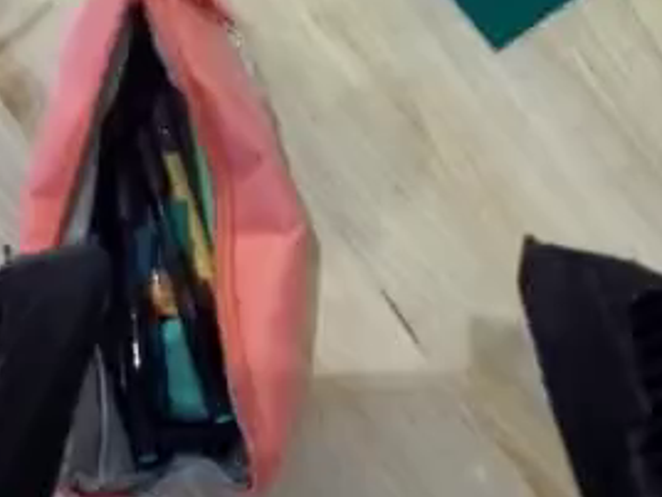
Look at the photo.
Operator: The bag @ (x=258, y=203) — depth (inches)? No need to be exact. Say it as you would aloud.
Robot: thirteen inches
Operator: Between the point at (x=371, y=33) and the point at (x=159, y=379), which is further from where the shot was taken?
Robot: the point at (x=371, y=33)
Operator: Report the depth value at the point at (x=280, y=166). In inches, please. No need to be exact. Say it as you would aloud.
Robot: fourteen inches
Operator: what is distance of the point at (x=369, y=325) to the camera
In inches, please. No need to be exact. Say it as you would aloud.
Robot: sixteen inches
